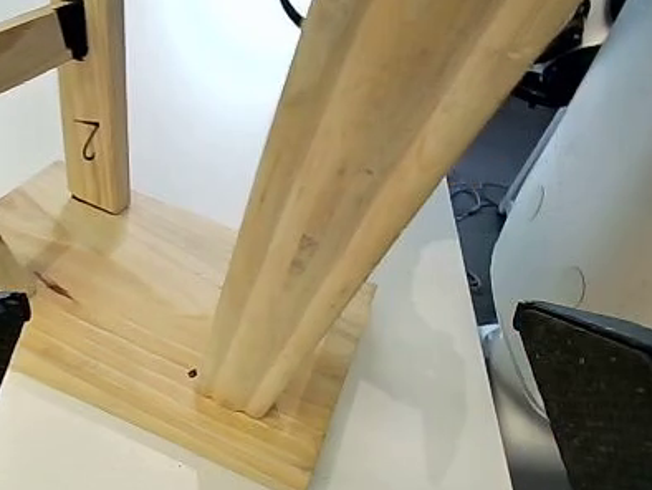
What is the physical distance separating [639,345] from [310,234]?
87mm

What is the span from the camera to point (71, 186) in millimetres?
304

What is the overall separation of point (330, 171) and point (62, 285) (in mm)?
199

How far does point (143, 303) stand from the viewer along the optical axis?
0.263 metres

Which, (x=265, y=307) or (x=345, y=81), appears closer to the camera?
(x=345, y=81)

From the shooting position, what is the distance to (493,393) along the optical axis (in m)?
0.309

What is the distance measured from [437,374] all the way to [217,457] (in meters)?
0.144

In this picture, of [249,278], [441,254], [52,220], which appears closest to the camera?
[249,278]

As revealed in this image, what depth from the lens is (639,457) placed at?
2.68 inches

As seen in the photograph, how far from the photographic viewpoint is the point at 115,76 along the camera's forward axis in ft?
0.838

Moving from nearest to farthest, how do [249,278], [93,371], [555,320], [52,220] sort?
[555,320]
[249,278]
[93,371]
[52,220]

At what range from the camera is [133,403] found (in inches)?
8.74

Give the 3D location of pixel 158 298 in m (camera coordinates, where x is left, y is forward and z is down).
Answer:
(0.093, 0.269, 0.030)

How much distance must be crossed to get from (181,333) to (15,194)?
148 millimetres

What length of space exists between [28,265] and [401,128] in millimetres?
237

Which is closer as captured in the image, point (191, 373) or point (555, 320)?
point (555, 320)

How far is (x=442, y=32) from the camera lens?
0.319ft

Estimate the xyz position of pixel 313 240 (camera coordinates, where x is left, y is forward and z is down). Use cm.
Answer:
(0.4, 14.4, -0.1)

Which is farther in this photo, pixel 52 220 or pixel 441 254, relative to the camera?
pixel 441 254

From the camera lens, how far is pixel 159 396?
0.732 feet

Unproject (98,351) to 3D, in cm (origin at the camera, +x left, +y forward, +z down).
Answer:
(11.1, 23.4, 5.2)

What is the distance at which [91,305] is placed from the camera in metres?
0.254

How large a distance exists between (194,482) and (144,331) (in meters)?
0.078
